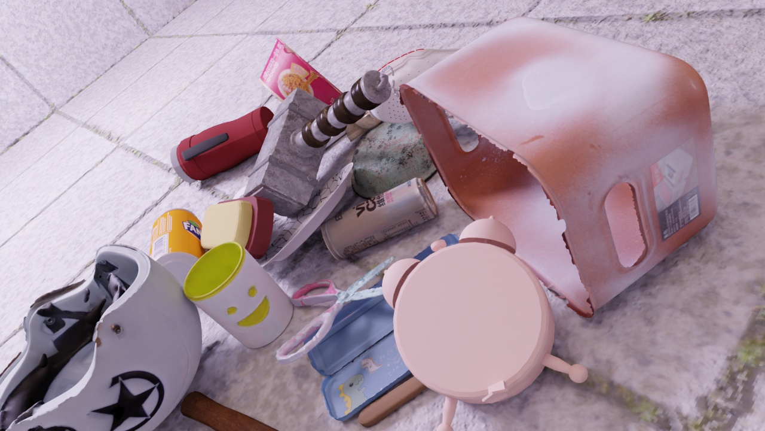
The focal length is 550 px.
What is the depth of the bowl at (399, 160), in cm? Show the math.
Edge pixels: (353, 168), (436, 168)
Physical size across the view: about 11.7 cm
Size in pixels = 436 - 353 = 83 px
Depth = focal length * physical size / size in pixels = 550 * 11.7 / 83 = 77.5 cm
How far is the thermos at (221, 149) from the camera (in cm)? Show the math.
Edge pixels: (170, 160), (273, 115)
Physical size across the view: about 20.6 cm
Size in pixels = sqrt((273 - 170)^2 + (160 - 115)^2) = 112 px
Depth = focal length * physical size / size in pixels = 550 * 20.6 / 112 = 101.2 cm
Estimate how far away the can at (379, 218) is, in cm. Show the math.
Edge pixels: (325, 244), (432, 194)
Physical size across the view: about 14.3 cm
Size in pixels = sqrt((432 - 325)^2 + (244 - 194)^2) = 118 px
Depth = focal length * physical size / size in pixels = 550 * 14.3 / 118 = 66.7 cm
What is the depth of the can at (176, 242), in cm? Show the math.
Edge pixels: (180, 209), (180, 285)
Physical size across the view: about 11.6 cm
Size in pixels = 285 - 209 = 76 px
Depth = focal length * physical size / size in pixels = 550 * 11.6 / 76 = 83.9 cm
